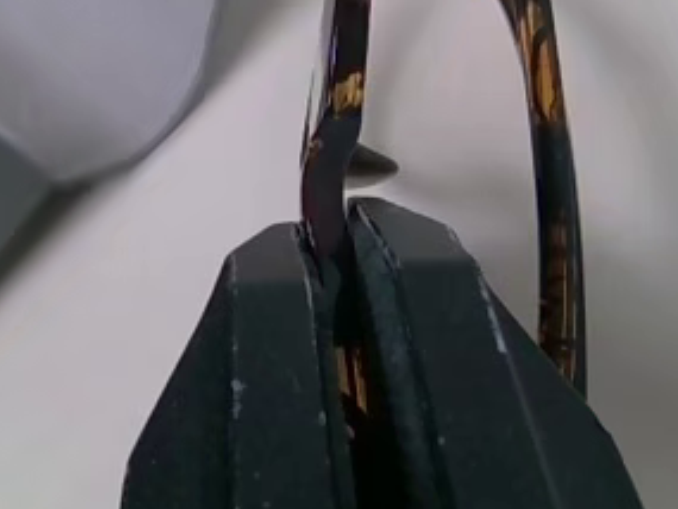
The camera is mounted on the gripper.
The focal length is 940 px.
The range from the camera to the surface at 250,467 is 6.2 cm.
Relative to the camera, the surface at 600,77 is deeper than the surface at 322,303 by 7.5 cm.
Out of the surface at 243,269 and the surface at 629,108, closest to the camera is the surface at 243,269.
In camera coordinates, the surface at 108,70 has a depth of 16.6 cm.
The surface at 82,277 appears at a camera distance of 15.3 cm.
